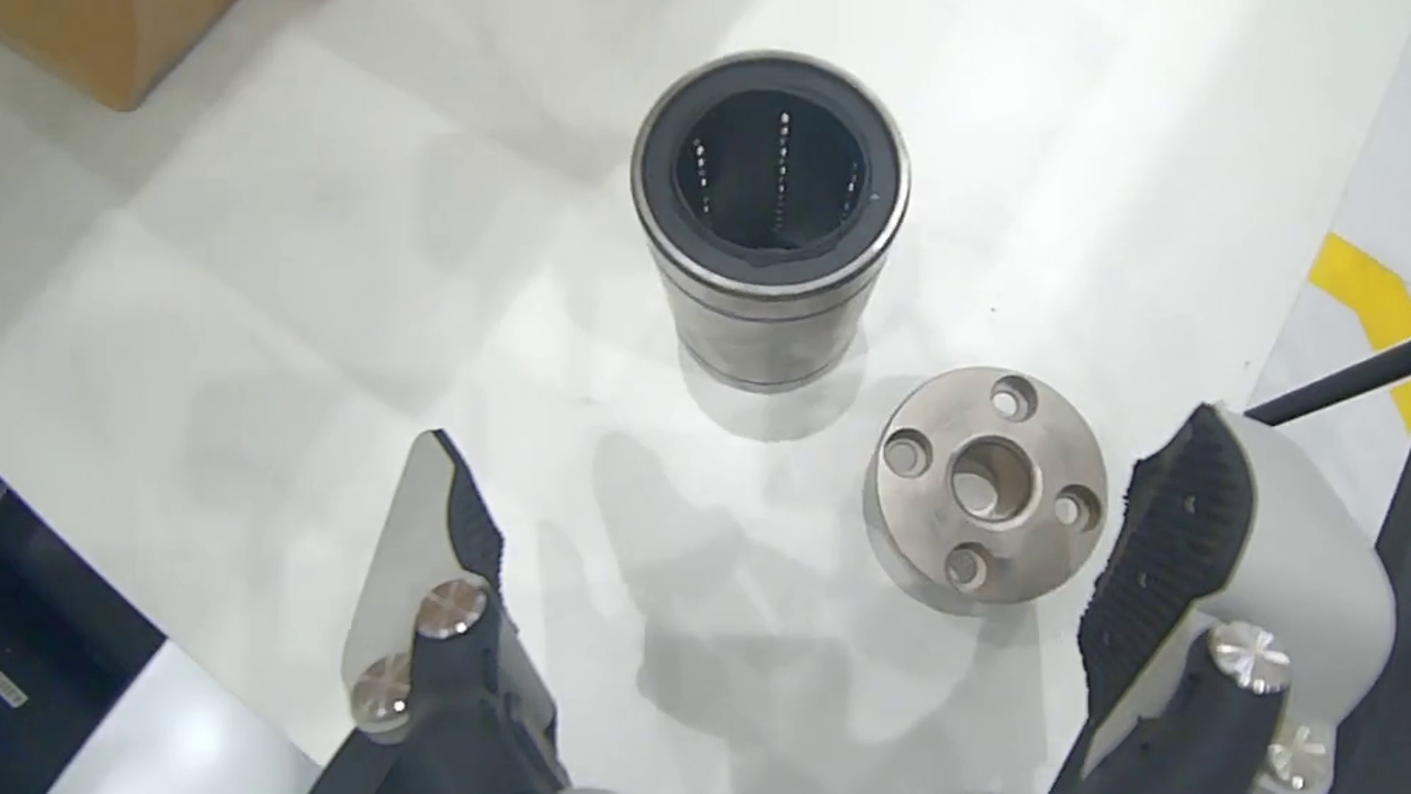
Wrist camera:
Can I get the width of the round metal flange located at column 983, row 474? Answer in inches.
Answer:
2.3 inches.
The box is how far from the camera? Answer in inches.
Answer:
6.9 inches.
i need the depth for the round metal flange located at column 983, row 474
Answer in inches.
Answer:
7.1 inches.
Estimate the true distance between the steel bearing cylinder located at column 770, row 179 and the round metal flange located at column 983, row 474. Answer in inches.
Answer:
3.7 inches.
